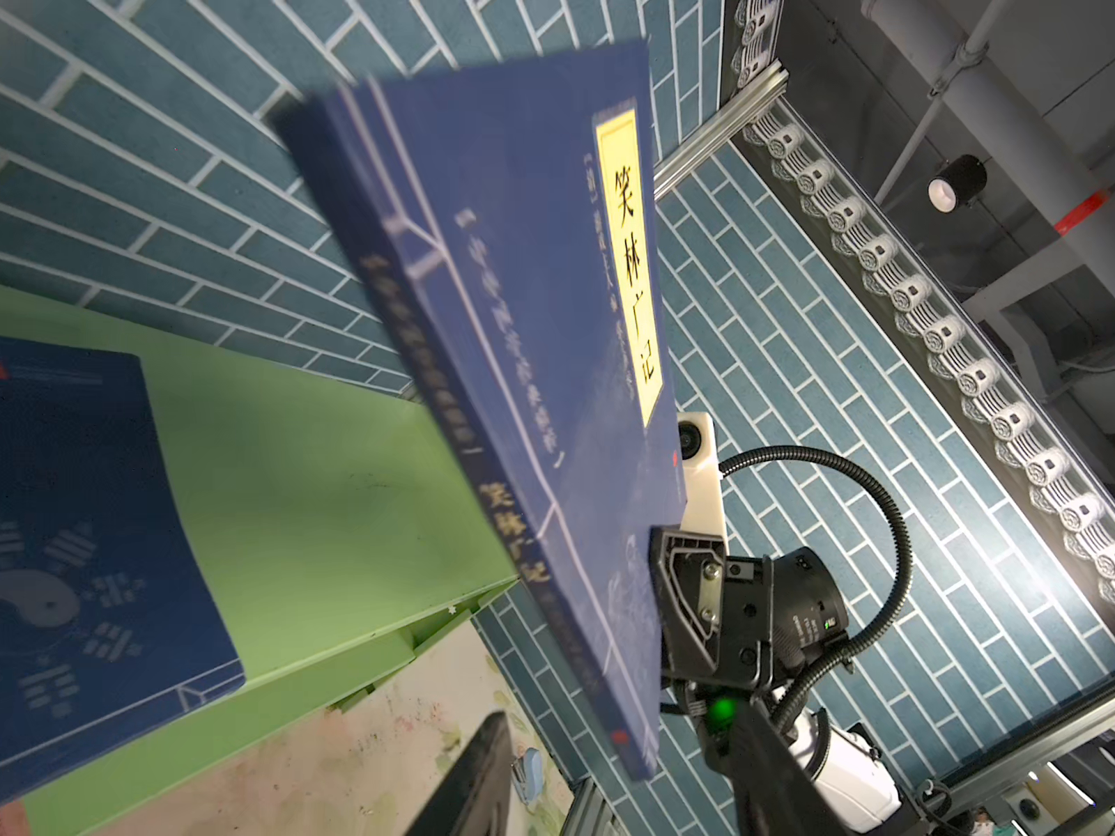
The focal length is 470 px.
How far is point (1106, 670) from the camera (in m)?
0.701
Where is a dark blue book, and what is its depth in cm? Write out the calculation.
Pixel: (101, 648)
Edge pixels: (105, 352), (105, 752)
Apparent span = 752 - 352 = 400 px
Real span ≈ 12.9 cm
Distance from the camera = focal length · real span / apparent span = 470 · 12.9 / 400 = 15.2 cm
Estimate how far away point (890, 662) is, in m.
0.758
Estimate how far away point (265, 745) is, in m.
0.449
